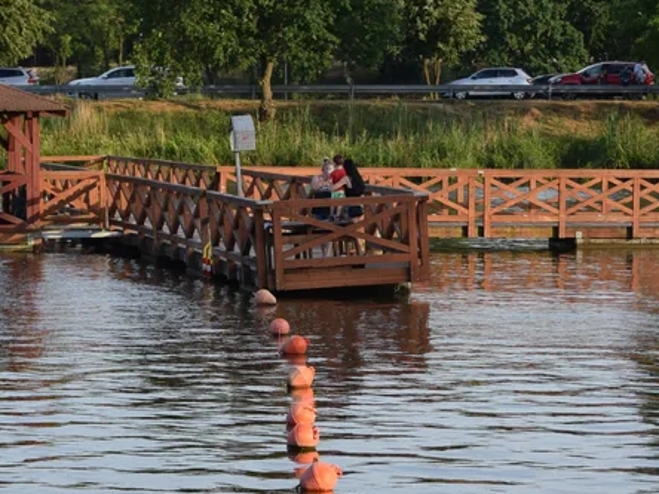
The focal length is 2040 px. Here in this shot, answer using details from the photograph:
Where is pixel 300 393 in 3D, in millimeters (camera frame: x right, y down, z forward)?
(-265, 1344, 18689)

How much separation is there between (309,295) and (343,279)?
0.68 meters

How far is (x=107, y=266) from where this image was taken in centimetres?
3381

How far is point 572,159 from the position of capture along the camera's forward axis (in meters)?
51.3

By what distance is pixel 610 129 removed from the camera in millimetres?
50261

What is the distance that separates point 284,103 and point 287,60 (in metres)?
2.60

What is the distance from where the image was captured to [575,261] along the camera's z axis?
35.3 metres

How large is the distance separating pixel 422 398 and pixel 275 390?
1.42 m

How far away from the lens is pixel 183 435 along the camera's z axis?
16.7 meters

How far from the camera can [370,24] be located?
259 ft

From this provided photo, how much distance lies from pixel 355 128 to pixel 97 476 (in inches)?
2102

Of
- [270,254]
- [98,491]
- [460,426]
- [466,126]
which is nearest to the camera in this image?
[98,491]

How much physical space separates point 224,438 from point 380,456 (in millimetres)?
1536

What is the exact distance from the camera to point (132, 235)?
121 ft

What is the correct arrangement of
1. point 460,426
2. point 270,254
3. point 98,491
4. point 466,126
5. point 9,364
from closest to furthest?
point 98,491, point 460,426, point 9,364, point 270,254, point 466,126

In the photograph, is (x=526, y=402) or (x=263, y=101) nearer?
(x=526, y=402)

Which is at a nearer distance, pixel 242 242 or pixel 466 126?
pixel 242 242

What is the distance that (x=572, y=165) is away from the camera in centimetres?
5101

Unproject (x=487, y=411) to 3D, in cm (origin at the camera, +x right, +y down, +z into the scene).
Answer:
(139, 145, 1812)

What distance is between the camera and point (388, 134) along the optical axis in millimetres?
65493

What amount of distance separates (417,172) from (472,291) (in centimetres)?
909

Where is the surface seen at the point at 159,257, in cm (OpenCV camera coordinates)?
(-291, 18, 3488)
